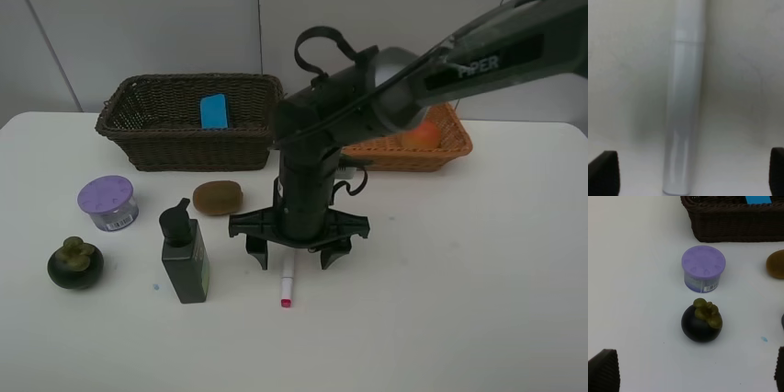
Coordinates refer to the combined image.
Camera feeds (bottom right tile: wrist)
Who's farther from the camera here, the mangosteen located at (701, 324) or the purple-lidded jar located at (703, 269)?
The purple-lidded jar
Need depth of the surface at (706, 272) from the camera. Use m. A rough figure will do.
~0.38 meters
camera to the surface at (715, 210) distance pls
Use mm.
~405 millimeters
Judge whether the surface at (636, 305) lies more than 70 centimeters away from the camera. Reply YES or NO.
NO
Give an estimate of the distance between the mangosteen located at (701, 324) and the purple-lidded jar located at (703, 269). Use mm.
~111 millimeters
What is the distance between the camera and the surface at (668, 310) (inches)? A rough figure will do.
~16 inches
